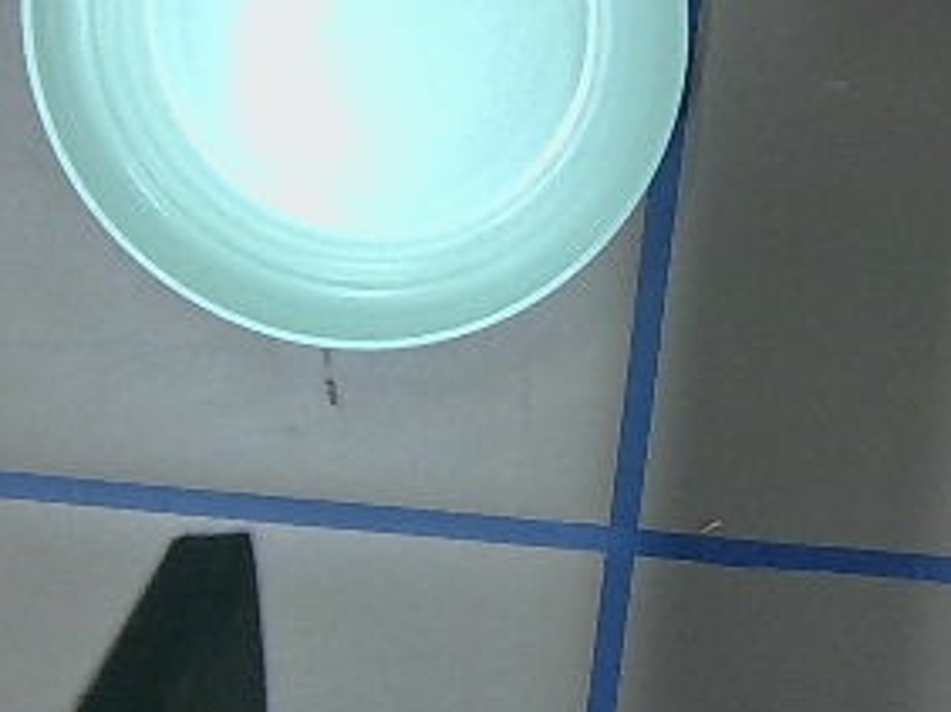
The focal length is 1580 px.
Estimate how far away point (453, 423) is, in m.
0.52
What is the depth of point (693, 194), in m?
0.50
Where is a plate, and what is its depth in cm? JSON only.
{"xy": [352, 15], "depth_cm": 47.9}
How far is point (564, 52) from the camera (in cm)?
48.0
